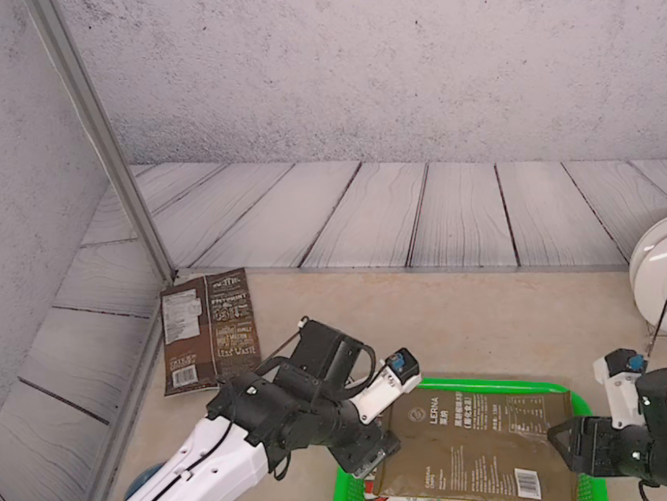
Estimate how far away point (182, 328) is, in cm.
112.4
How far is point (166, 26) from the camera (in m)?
0.898
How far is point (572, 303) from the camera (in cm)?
118.5
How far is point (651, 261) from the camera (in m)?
1.043
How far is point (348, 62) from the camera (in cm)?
94.2
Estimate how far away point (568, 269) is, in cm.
125.8
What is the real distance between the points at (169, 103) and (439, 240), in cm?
54.7
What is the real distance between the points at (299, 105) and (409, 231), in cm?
32.5
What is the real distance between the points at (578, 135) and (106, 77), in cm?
78.4
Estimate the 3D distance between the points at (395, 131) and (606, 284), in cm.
53.2
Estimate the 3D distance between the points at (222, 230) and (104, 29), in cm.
40.5
